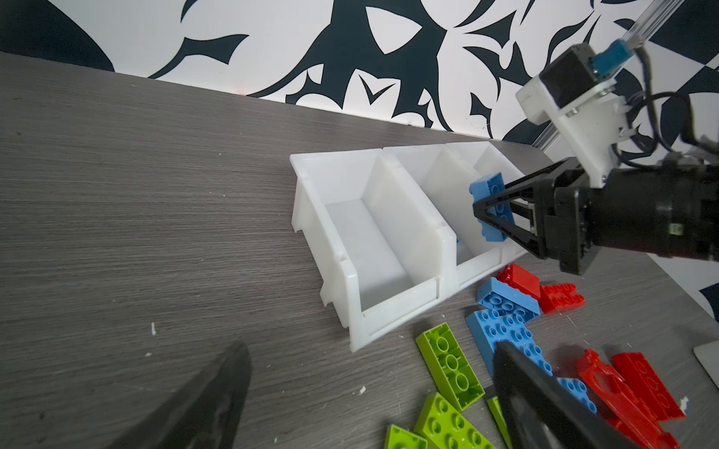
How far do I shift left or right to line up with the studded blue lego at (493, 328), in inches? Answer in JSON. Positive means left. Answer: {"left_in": -5.5}
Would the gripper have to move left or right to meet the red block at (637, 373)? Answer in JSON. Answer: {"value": "right"}
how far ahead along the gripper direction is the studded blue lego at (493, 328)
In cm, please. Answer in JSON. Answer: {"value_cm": 13.1}
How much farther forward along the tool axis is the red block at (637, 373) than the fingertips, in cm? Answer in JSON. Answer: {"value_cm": 12.5}
